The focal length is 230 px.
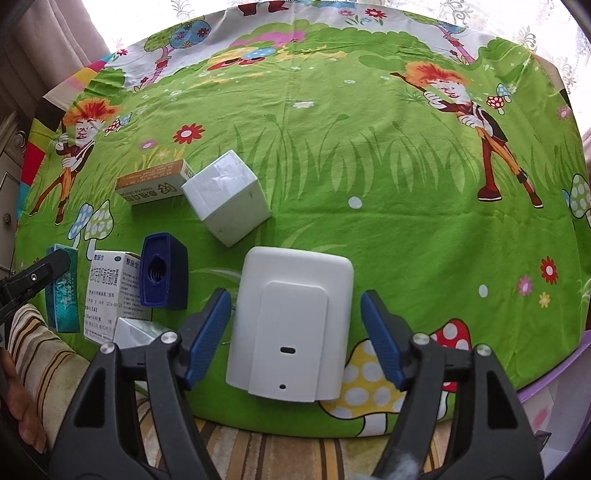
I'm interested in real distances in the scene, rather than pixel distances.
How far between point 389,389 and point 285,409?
2.56 inches

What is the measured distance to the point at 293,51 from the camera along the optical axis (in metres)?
0.27

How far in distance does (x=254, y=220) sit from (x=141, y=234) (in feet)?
0.36

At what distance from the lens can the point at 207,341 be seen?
0.08 m

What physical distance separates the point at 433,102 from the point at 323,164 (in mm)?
175

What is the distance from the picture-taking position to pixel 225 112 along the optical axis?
21.9 centimetres

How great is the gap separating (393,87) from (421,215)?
6.95 inches

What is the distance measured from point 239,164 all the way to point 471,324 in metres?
0.19

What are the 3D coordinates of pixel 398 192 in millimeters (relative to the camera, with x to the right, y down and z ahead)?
(78, -36, 162)

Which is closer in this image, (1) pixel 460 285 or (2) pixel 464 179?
(1) pixel 460 285

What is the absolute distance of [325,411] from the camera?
114 millimetres

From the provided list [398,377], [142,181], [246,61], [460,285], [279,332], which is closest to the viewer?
[398,377]

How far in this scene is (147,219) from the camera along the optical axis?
17.8 cm

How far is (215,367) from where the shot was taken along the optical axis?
13.0 cm

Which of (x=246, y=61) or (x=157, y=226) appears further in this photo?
(x=246, y=61)

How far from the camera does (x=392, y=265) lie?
0.14 m

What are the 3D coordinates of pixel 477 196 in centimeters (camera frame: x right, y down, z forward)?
(15.6, -3.5, 15.2)

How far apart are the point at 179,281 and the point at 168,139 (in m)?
0.17

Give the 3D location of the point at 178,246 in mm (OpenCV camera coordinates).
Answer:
(-81, 5, 147)

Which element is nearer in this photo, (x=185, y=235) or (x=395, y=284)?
(x=395, y=284)

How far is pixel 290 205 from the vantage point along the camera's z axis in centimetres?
16.7

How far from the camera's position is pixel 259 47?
292 millimetres

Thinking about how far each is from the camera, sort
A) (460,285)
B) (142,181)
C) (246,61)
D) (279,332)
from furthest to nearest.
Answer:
(246,61) > (142,181) > (460,285) > (279,332)
